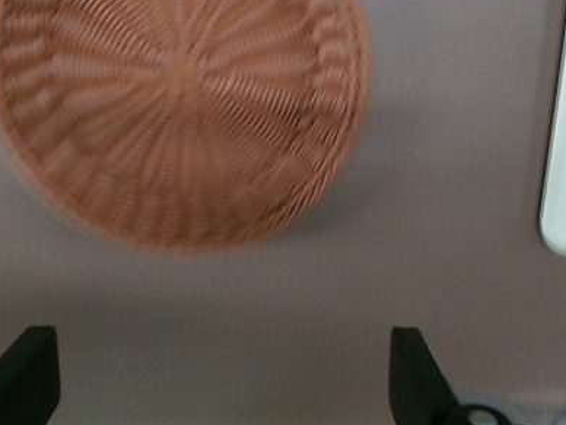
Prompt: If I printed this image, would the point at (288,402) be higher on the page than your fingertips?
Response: no

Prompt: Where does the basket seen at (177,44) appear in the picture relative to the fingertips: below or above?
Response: above

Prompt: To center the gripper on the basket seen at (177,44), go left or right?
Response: left

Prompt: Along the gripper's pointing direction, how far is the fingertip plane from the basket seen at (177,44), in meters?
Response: 0.319

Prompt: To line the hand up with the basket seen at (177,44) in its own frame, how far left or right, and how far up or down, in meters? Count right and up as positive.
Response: [-0.063, 0.091]

